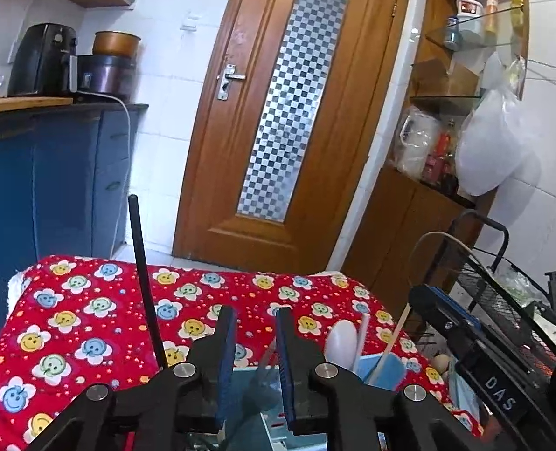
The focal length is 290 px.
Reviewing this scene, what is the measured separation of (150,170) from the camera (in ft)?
4.420

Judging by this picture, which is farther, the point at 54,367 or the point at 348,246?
the point at 348,246

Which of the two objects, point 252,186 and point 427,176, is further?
point 252,186

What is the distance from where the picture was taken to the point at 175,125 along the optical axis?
1279 millimetres

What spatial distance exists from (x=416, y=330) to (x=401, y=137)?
0.827 metres

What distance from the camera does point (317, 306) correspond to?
1.450ft

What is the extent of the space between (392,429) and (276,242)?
146.5 cm

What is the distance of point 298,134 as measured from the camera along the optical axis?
1.346 metres

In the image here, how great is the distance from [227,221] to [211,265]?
267mm

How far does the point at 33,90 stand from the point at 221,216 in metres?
1.066

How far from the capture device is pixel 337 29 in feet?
3.783

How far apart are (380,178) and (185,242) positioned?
1.043 meters

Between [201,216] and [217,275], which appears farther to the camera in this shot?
[201,216]

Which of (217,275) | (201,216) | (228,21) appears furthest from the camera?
(201,216)

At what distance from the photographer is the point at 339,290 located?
508 millimetres

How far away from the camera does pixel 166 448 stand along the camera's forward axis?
0.045 meters

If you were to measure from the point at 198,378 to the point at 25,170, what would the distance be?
0.784 meters

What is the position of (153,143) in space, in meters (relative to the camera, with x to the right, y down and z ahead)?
(-0.610, -0.417, 1.299)

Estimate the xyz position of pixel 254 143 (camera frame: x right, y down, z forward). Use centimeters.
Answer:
(-10.9, -39.2, 134.0)

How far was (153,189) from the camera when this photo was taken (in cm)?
138.8

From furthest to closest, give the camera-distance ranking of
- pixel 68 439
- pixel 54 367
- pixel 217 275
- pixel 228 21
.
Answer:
1. pixel 228 21
2. pixel 217 275
3. pixel 54 367
4. pixel 68 439

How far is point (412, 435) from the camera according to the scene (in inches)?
2.01

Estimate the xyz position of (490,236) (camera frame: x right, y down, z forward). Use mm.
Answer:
(556, 20, 601)
